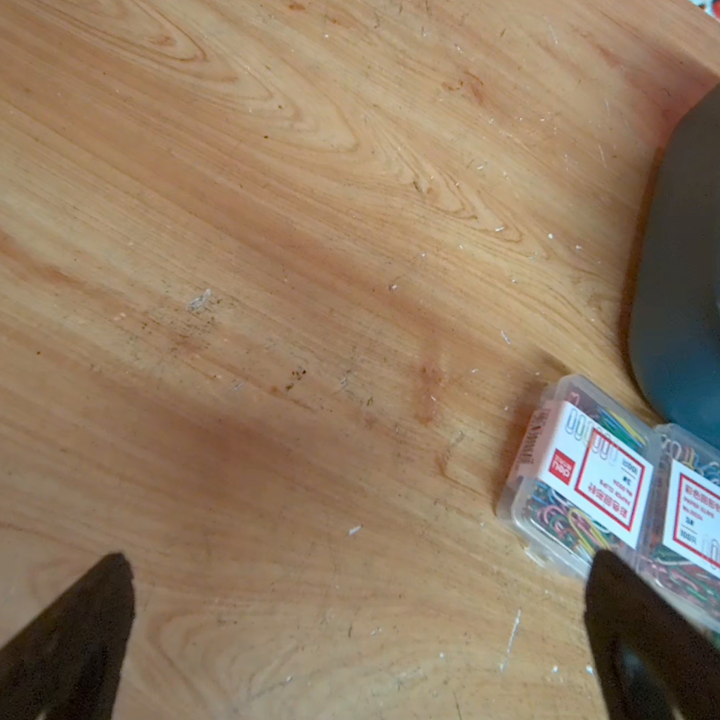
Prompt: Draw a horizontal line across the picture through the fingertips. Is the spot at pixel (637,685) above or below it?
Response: Below.

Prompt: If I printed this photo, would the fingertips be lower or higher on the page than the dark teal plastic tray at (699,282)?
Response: Lower.

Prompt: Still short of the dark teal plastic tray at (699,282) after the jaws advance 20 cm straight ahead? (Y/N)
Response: N.

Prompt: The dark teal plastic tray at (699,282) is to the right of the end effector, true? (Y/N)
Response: Y.

